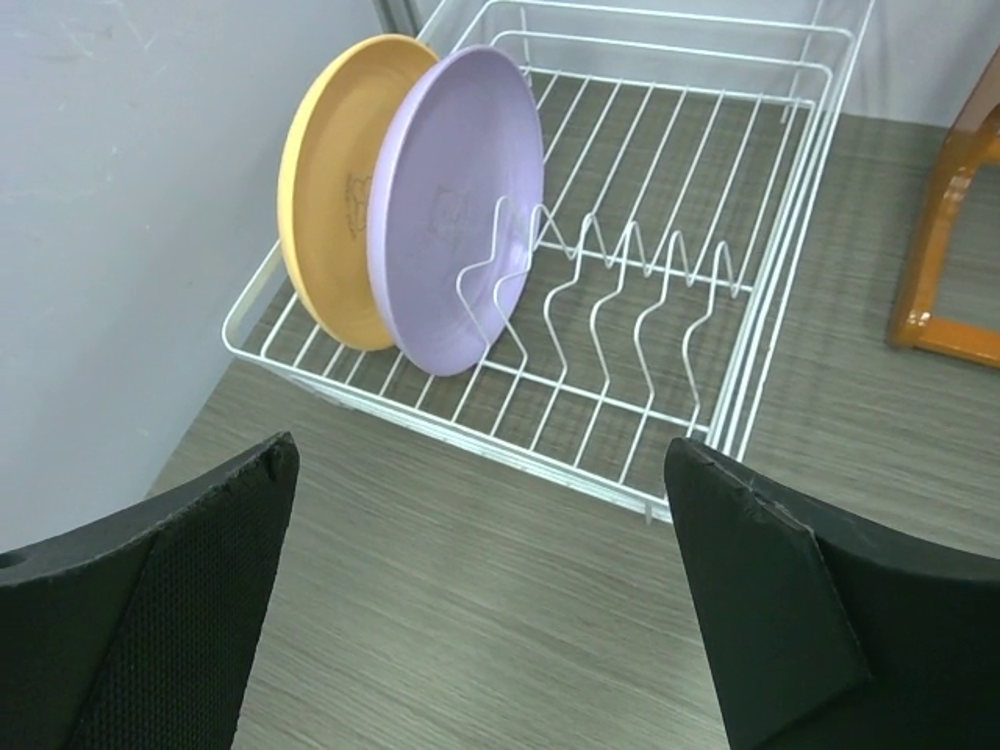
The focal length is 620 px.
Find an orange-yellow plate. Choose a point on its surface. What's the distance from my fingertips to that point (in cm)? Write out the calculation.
Where the fingertips would meet: pixel (487, 453), depth ~ 14.9 cm
Orange-yellow plate: pixel (349, 108), depth ~ 36.9 cm
Forward = object depth - fingertip depth = 36.9 - 14.9 = 22.0 cm
Right of the fingertips ~ -8.9 cm
Down from the fingertips ~ -18.1 cm
Total distance = sqrt(forward**2 + right**2 + down**2) = sqrt(22.0**2 + (-8.9)**2 + (-18.1)**2) = 29.8 cm
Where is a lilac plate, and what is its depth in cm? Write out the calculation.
Location: (463, 149)
Opposite edges: (421, 367), (485, 47)
Apparent span = sqrt((485 - 421)**2 + (367 - 47)**2) = 326 px
Actual span ~ 18.4 cm
Depth = focal length * actual span / apparent span = 620 * 18.4 / 326 = 35.0 cm
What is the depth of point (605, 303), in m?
0.460
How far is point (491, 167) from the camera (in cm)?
40.7
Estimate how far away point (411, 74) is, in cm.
39.6
